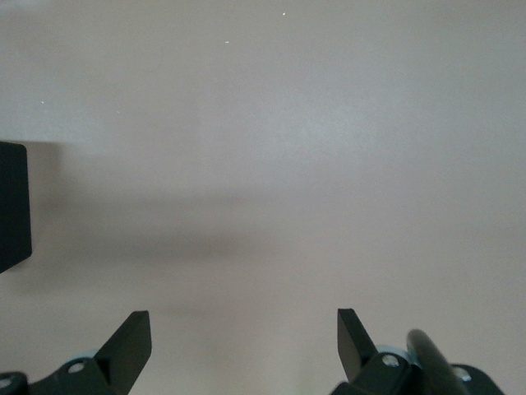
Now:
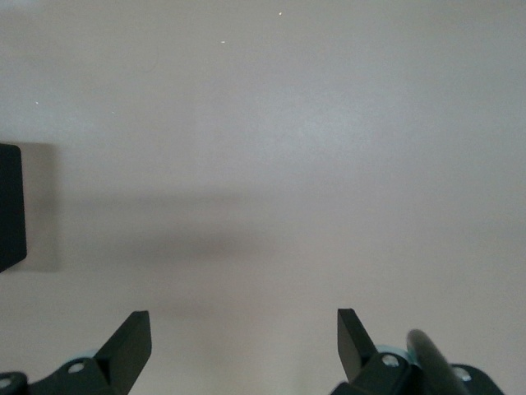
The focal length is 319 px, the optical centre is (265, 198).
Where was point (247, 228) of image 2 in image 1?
[250, 227]
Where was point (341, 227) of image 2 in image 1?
[343, 227]
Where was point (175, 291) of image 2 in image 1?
[178, 290]
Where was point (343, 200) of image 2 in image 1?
[346, 200]
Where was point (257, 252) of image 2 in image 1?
[260, 251]
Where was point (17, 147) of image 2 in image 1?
[23, 146]
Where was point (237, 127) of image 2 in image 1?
[240, 127]
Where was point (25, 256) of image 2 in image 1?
[29, 254]
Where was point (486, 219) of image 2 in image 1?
[489, 219]
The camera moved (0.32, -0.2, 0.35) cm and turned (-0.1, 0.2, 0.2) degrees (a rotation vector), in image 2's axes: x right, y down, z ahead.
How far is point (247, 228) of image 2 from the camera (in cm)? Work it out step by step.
Match in image 1: (250, 227)
Lens distortion: small
Corrected for the turn = (250, 227) rotated by (0.1, -0.2, -0.2) degrees = (249, 226)
Disparity in x = 249 − 247 = 2 px, too small to triangulate
Depth by eye ≈ 62.3 cm
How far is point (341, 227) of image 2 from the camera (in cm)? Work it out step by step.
Match in image 1: (343, 227)
Lens distortion: small
Corrected for the turn = (343, 227) rotated by (0.1, -0.2, -0.2) degrees = (342, 226)
Disparity in x = 342 − 341 = 1 px, too small to triangulate
Depth by eye ≈ 62.4 cm
